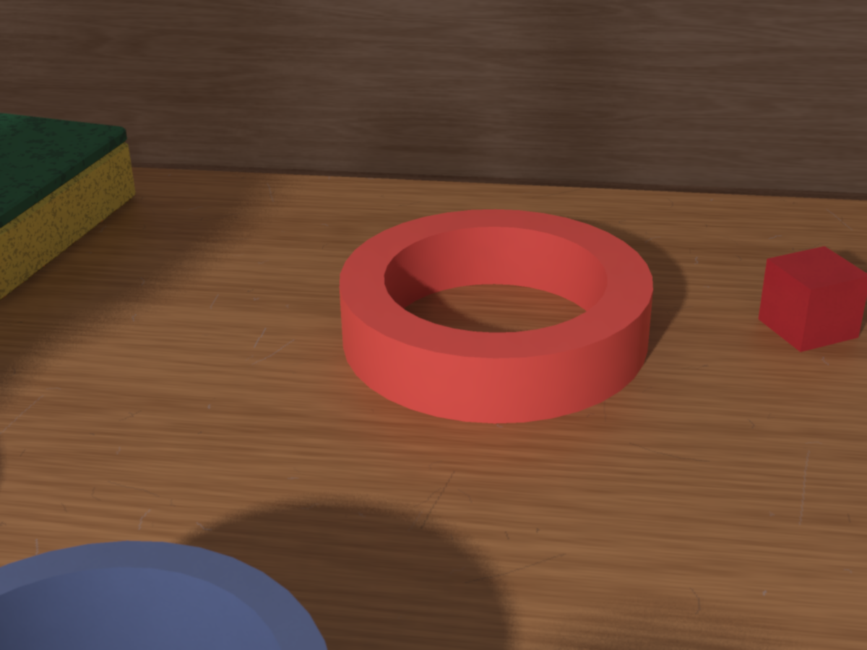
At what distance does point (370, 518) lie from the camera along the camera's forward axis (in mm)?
334

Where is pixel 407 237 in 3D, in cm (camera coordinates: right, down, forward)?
(-1.0, -3.2, 43.2)

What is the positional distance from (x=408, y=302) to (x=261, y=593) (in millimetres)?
211

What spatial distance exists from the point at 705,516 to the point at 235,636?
0.482ft

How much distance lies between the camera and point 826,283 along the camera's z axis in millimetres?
397

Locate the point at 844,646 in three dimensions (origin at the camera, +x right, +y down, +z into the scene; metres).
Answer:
(0.100, 0.078, 0.290)

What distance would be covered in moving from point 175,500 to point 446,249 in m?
0.148

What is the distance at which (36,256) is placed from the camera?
46.0 cm

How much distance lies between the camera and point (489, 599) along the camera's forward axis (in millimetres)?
306

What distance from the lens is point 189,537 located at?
32.8cm

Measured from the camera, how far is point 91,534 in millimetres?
330

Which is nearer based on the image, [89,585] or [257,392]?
[89,585]

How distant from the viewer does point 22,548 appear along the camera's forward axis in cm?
32.5

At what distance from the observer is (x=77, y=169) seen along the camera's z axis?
0.477m

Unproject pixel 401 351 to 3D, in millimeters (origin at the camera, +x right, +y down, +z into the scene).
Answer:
(-10, 8, 371)

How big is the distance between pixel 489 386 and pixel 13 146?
0.804 ft

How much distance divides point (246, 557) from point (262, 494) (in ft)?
0.089

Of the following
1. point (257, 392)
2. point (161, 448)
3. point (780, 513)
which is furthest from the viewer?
point (257, 392)

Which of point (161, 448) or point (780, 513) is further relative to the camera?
point (161, 448)

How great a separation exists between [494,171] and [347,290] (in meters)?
2.452

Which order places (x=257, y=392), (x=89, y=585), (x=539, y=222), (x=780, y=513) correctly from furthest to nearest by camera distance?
1. (x=539, y=222)
2. (x=257, y=392)
3. (x=780, y=513)
4. (x=89, y=585)

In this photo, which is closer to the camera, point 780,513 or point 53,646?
point 53,646

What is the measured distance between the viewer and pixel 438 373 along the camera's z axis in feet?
1.206
